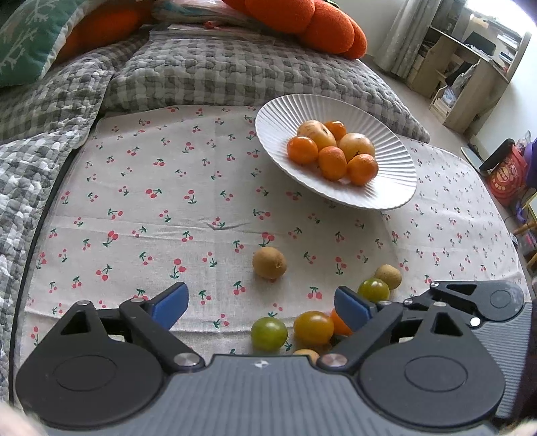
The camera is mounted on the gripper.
gripper aperture needed for the lone longan at pixel (269, 263) (meters)? Round it. Format: JSON
=> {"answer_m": 0.03}
Report the depth value at the white ribbed plate at pixel (335, 198). In meters, please. Round it. Format: JSON
=> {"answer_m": 0.22}
Which of the grey checked quilt at pixel (218, 77) and the lone longan at pixel (269, 263) is at the front, depth-wise? Format: JSON
=> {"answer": "lone longan"}
